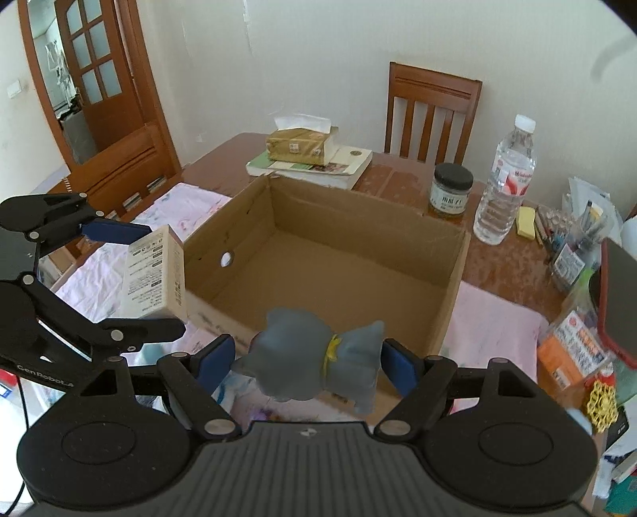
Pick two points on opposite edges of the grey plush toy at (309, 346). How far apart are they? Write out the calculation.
Real size: about 4.2 cm
Endpoints: (300, 401), (315, 315)
Apparent size = sqrt((315 - 300)^2 + (401 - 315)^2) = 87 px
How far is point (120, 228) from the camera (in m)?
0.192
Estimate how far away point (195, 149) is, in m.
2.004
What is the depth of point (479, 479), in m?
0.036
